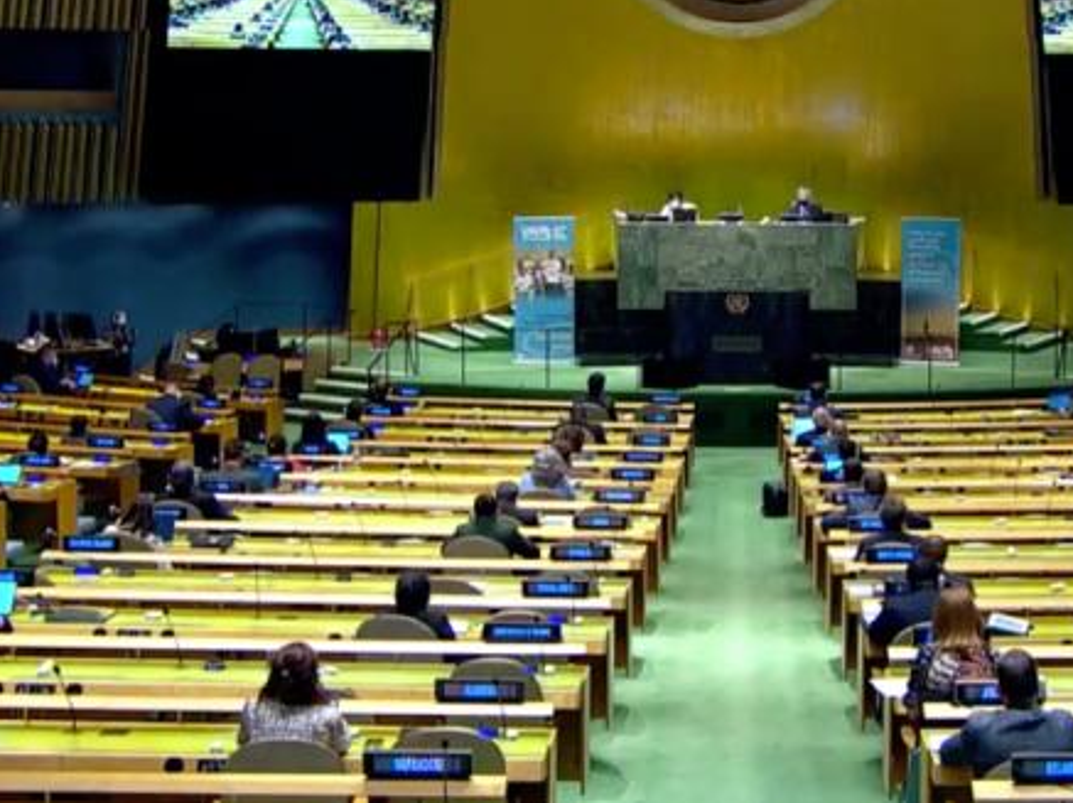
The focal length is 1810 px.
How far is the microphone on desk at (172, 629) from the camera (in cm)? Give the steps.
Endpoints: (164, 605), (174, 660)
True size: about 22.5 cm
Size in the image = sqrt((174 - 164)^2 + (660 - 605)^2) = 56 px
Distance from the camera = focal length * true size / size in the image = 1810 * 22.5 / 56 = 727.2 cm
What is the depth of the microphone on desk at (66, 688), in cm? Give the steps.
Endpoints: (40, 666), (77, 729)
True size: about 25.8 cm
Size in the image = sqrt((77 - 40)^2 + (729 - 666)^2) = 73 px
Distance from the camera = focal length * true size / size in the image = 1810 * 25.8 / 73 = 639.7 cm
